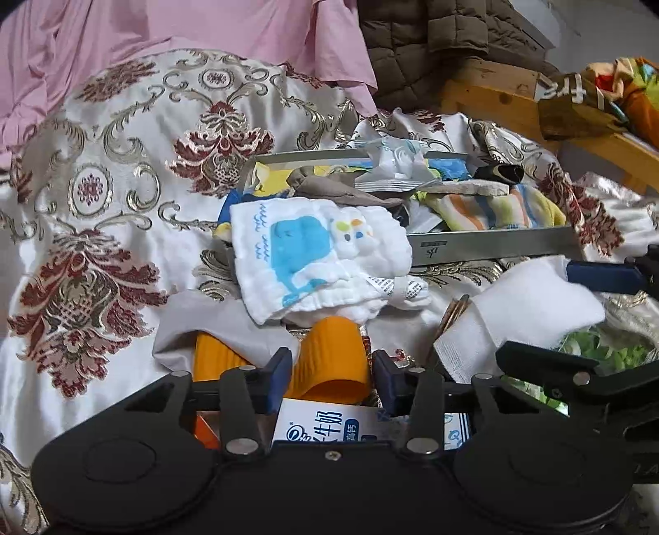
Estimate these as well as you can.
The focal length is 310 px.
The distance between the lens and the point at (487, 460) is 5.0 cm.
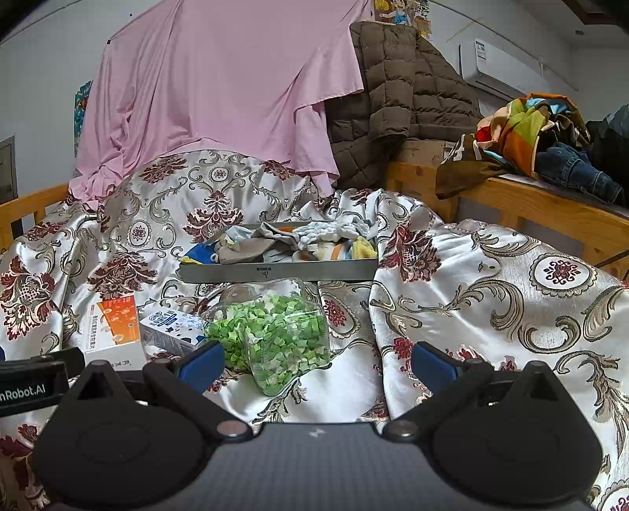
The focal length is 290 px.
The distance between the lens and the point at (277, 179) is 81.8 cm.
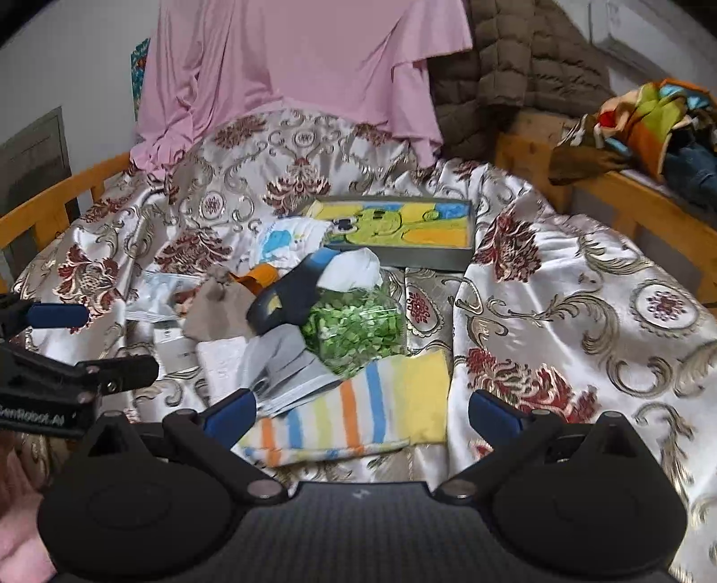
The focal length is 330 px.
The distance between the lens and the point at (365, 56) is 94.6 cm.
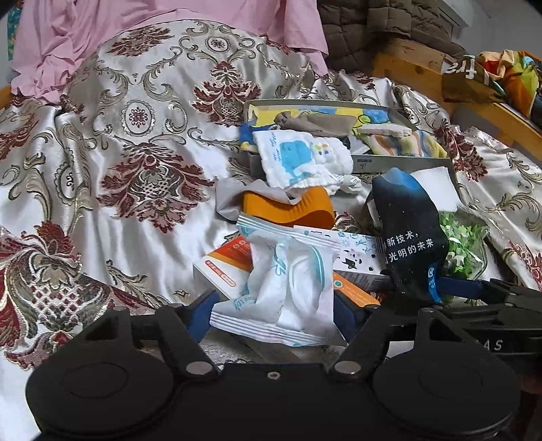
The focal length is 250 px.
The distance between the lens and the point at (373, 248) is 25.0 cm.
